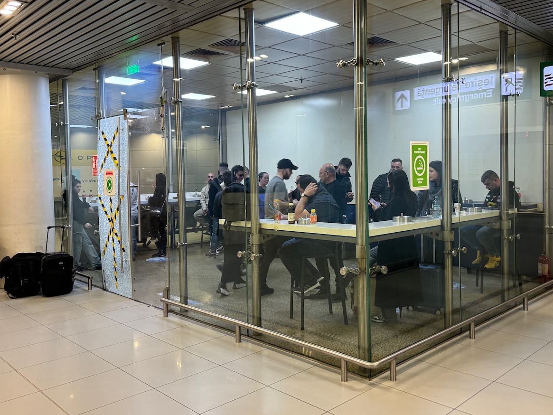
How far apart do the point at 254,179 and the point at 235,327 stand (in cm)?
138

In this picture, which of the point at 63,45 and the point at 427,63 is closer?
the point at 427,63

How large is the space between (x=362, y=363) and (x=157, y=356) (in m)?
1.81

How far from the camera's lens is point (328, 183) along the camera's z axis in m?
3.93

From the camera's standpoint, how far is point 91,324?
5309 millimetres

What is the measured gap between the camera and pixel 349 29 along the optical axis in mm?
3666

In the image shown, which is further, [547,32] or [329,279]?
[547,32]

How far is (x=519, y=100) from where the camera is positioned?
546cm

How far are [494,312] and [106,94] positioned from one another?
5566 mm

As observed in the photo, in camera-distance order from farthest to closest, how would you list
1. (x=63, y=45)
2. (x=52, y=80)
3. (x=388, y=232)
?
(x=52, y=80) > (x=63, y=45) > (x=388, y=232)

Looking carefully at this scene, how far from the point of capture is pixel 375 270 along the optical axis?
376cm

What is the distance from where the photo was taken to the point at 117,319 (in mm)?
5443

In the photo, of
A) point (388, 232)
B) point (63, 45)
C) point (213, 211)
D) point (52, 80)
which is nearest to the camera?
point (388, 232)

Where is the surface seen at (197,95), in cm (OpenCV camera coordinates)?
(-83, -118, 515)

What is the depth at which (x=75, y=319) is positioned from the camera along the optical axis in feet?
18.1

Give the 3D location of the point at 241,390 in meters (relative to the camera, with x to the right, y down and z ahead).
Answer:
(-0.24, 1.29, 3.52)

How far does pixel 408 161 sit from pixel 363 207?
73cm

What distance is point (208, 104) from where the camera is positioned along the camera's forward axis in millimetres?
4986

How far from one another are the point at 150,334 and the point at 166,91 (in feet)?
8.67

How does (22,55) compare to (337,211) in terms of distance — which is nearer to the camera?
(337,211)

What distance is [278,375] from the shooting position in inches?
148

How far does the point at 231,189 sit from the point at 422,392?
8.15ft

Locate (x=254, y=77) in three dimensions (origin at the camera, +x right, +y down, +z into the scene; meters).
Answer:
(-0.20, -1.20, 4.52)
